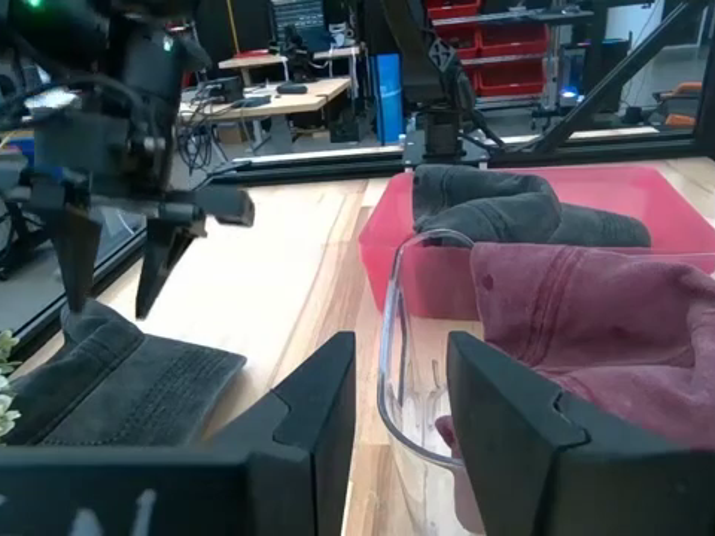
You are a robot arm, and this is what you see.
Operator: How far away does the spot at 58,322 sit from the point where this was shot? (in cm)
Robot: The camera is 44.0 centimetres from the spot at 58,322.
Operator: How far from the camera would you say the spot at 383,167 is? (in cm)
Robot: 75.8 centimetres.
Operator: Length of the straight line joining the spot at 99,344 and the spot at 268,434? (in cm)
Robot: Roughly 30.4 centimetres in a straight line.
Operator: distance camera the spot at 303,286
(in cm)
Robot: It's 47.1 centimetres away.
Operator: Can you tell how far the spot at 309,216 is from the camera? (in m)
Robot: It's about 0.638 metres away.
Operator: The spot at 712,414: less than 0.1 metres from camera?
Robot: No.
